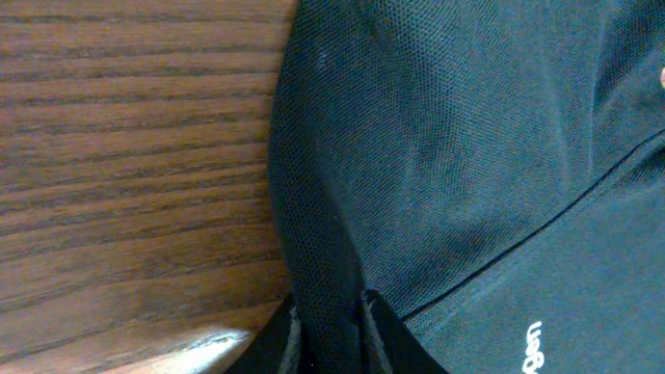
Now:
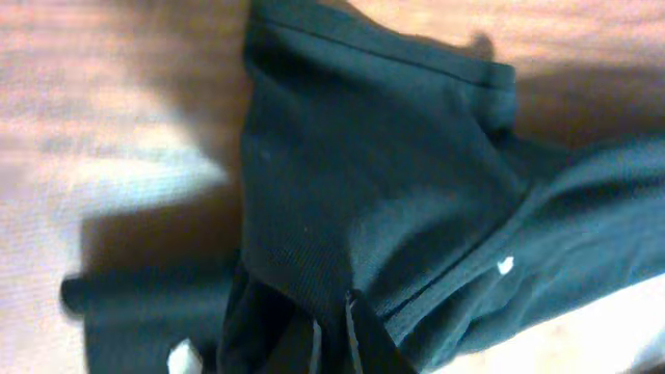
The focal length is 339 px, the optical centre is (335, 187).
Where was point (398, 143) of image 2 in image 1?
out of view
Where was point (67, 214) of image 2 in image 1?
out of view
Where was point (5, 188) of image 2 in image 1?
out of view
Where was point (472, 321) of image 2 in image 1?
out of view
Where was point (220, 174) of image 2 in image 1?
out of view
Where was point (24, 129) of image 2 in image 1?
out of view
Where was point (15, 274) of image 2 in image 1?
out of view
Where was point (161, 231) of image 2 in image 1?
out of view
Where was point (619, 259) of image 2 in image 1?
out of view
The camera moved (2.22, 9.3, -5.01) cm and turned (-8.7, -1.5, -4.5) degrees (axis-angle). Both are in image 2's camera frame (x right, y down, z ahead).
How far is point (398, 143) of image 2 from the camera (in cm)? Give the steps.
In image 1: out of view, so can't triangulate
Depth by eye ≈ 19.3 cm
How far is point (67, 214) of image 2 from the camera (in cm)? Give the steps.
In image 1: out of view, so can't triangulate
Depth by eye ≈ 15.5 cm
